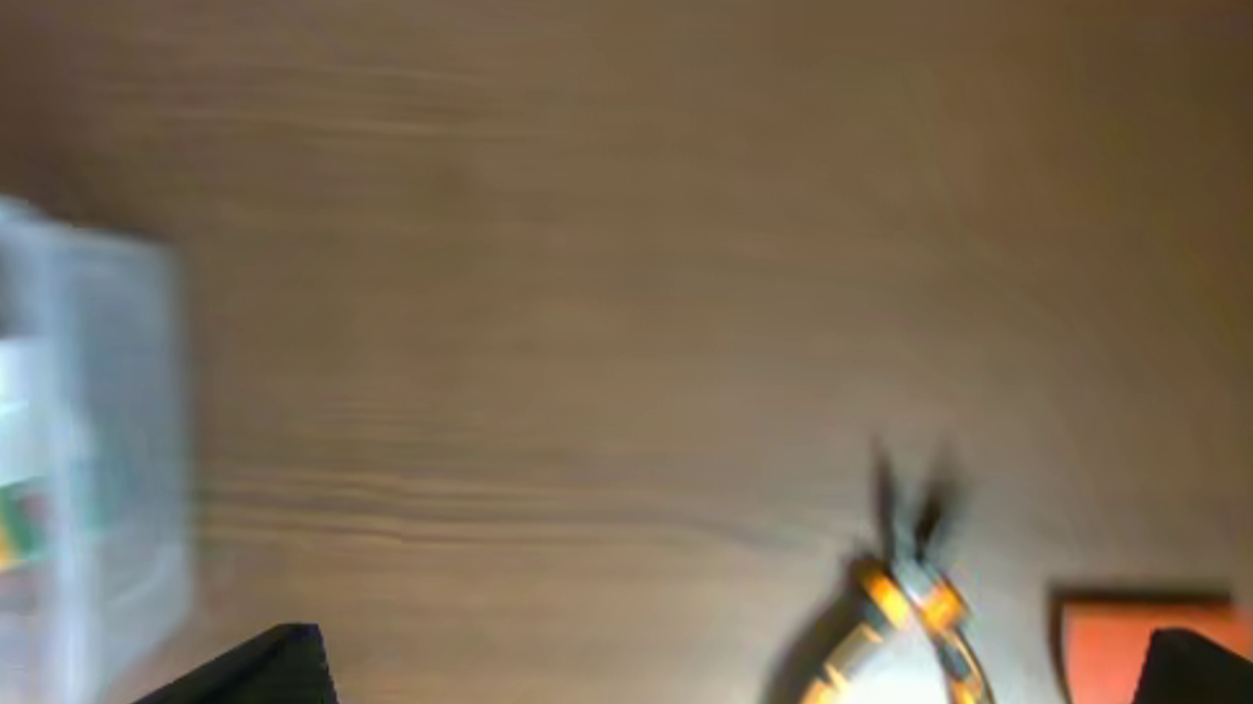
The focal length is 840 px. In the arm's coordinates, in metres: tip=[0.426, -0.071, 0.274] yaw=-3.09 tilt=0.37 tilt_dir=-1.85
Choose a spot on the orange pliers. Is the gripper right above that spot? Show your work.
Orange pliers: pixel (902, 594)
Spot straight below the gripper: (650, 388)
Offset right in the image ≈ 0.113 m
Offset up in the image ≈ -0.094 m
Image right, in the arm's axes = (cos(yaw), sin(yaw)) = (cos(-3.09), sin(-3.09)) = (-0.999, -0.052)
Image up, in the arm's axes = (-sin(yaw), cos(yaw)) = (0.052, -0.999)
Move = offset right × image right + offset up × image up = 0.113 × (-0.999, -0.052) + (-0.094) × (0.052, -0.999) = (-0.118, 0.088) m
New position = tip + move = (0.426, -0.071) + (-0.118, 0.088) = (0.308, 0.017) m
Distance to move = √((-0.118)² + 0.088²) = 0.147 m
Lined up (within 0.02 m)? 0.147 ≥ 0.02, so no
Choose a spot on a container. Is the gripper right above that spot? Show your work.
Container: pixel (78, 578)
Spot straight below the gripper: (650, 388)
Offset right in the image ≈ -0.188 m
Offset up in the image ≈ -0.049 m
Image right, in the arm's axes = (cos(yaw), sin(yaw)) = (cos(-3.09), sin(-3.09)) = (-0.999, -0.052)
Image up, in the arm's axes = (-sin(yaw), cos(yaw)) = (0.052, -0.999)
Move = offset right × image right + offset up × image up = -0.188 × (-0.999, -0.052) + (-0.049) × (0.052, -0.999) = (0.185, 0.059) m
New position = tip + move = (0.426, -0.071) + (0.185, 0.059) = (0.611, -0.012) m
Distance to move = √(0.185² + 0.059²) = 0.194 m
Lined up (within 0.02 m)? 0.194 ≥ 0.02, so no
